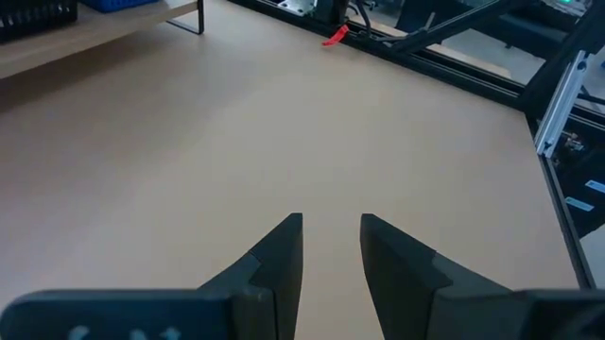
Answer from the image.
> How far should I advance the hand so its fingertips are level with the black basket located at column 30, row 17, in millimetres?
Approx. 193 millimetres
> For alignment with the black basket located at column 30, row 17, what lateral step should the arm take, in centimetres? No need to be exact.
25 centimetres left
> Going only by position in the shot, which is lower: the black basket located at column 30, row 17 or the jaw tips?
The jaw tips
